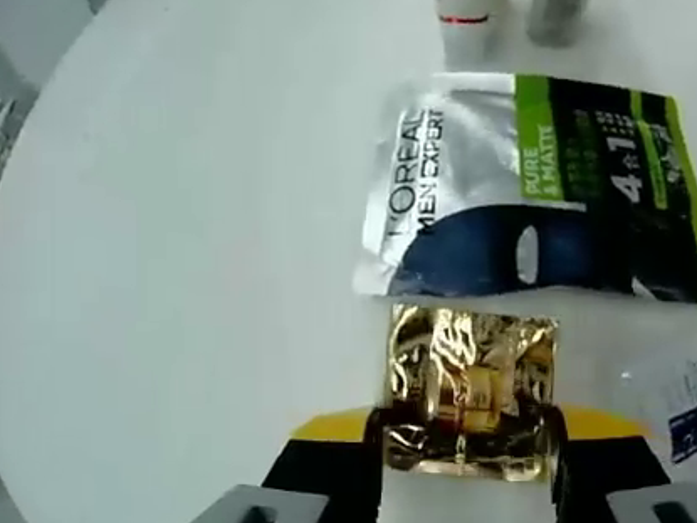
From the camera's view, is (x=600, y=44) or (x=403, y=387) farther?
(x=600, y=44)

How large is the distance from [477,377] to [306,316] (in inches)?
2.83

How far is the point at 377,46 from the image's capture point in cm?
18.3

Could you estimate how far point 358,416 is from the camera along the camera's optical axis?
0.325 ft

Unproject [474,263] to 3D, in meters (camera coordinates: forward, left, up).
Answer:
(0.128, -0.047, -0.001)

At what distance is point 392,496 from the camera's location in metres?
0.12

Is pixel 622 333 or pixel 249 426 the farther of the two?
pixel 249 426

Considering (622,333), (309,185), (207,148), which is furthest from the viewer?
(207,148)

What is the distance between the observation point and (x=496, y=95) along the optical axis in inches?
5.82

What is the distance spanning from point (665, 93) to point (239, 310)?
254mm

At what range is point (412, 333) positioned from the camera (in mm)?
127

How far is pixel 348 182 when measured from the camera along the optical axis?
0.16 m

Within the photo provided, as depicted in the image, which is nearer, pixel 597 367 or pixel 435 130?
pixel 597 367

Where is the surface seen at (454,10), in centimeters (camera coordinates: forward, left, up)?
(12.7, -3.9, 11.4)

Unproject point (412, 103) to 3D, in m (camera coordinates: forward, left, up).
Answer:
(0.161, -0.028, 0.077)

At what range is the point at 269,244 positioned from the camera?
6.35 inches

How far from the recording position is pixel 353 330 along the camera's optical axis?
0.453 feet

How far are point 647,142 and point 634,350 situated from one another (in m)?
0.10

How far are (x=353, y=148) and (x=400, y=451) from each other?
0.430 feet

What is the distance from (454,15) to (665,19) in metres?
0.19

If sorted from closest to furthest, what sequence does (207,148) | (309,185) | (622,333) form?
(622,333) → (309,185) → (207,148)

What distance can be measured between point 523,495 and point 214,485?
137 mm

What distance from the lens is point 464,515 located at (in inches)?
4.14
